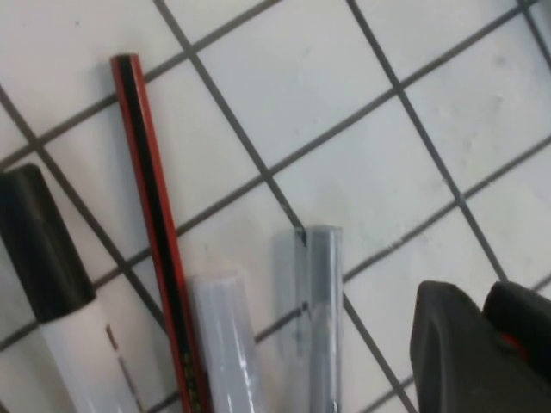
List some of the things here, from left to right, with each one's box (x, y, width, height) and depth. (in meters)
white marker with black cap: [0, 164, 141, 249], 0.130 m
red and black pencil: [111, 54, 99, 359], 0.135 m
clear plastic tube: [193, 276, 73, 137], 0.140 m
clear plastic tube: [306, 226, 37, 187], 0.149 m

